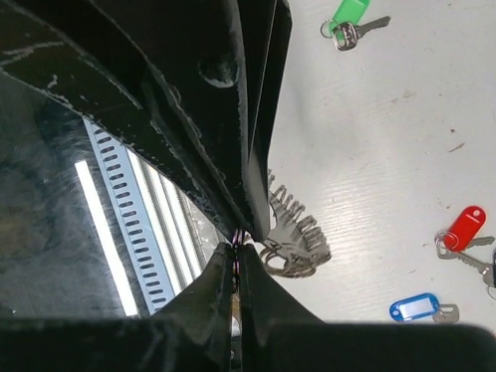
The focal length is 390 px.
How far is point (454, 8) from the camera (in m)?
0.340
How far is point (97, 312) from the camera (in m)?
0.472
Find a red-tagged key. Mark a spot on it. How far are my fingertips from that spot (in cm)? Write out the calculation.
Where the fingertips would meet: pixel (236, 249), depth ≈ 14.9 cm
Red-tagged key: pixel (472, 218), depth ≈ 36.7 cm
Forward = object depth - fingertip depth = 36.7 - 14.9 = 21.8 cm
Right of the fingertips ≈ 22.3 cm
Down from the fingertips ≈ -0.4 cm
Straight-line distance = √(forward² + right² + down²) = √(21.8² + 22.3² + (-0.4)²) = 31.2 cm
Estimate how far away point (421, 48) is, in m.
0.350
